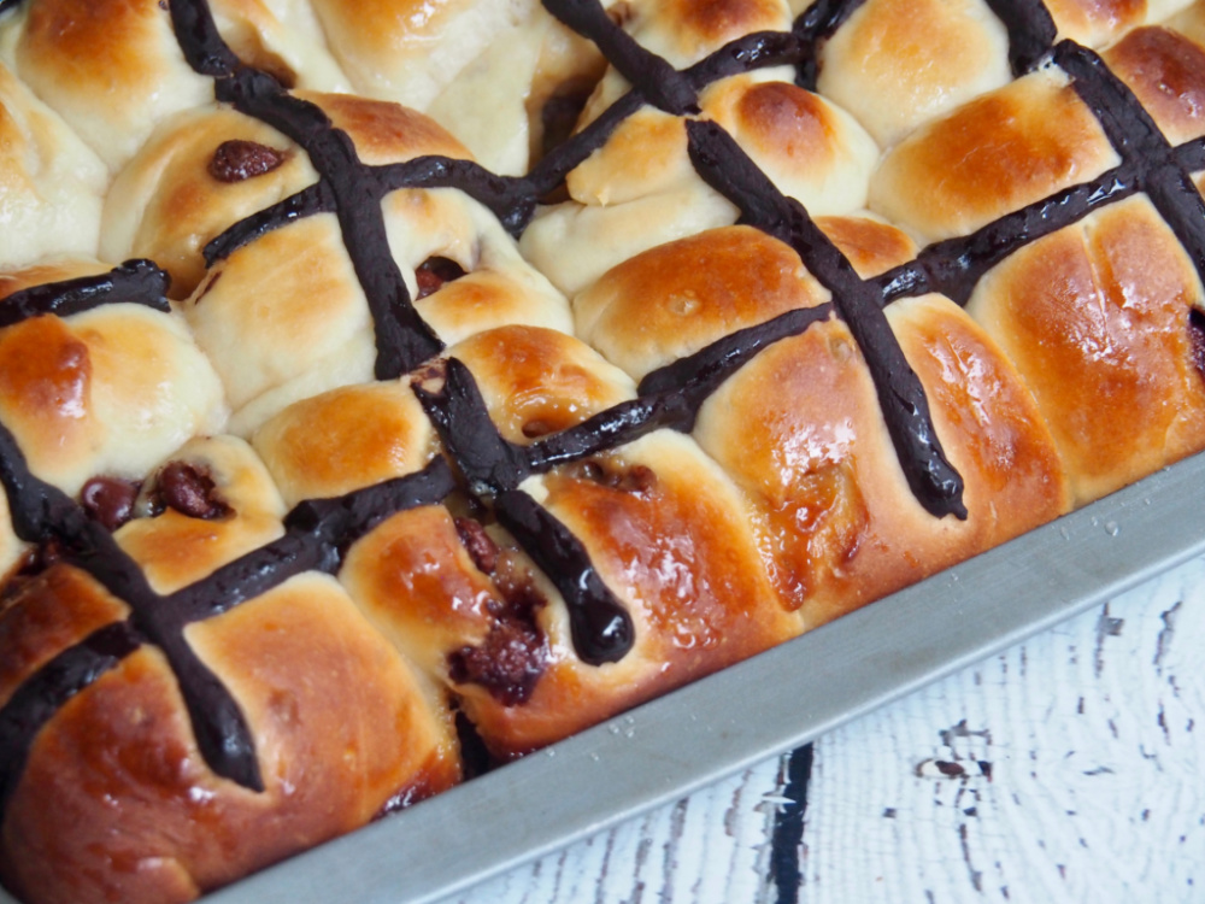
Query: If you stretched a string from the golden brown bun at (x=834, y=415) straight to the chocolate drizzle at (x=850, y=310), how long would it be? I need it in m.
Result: Somewhere around 0.017 meters.
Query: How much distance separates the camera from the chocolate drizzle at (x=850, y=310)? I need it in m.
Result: Roughly 0.284 meters from the viewpoint.
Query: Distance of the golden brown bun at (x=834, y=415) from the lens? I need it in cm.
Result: 27.8 centimeters, roughly.
